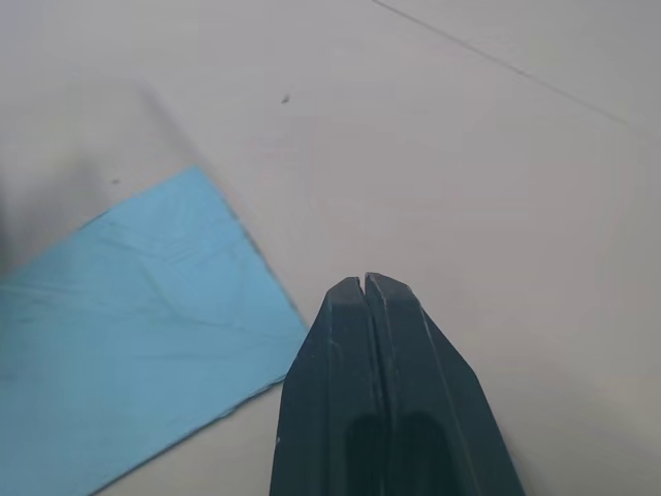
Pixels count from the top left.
The distance from the camera to the sheet near (156,309) is 109mm.
The distance from the camera to the surface at (189,164) is 143mm.
The distance from the camera to the surface at (500,63) is 170mm.
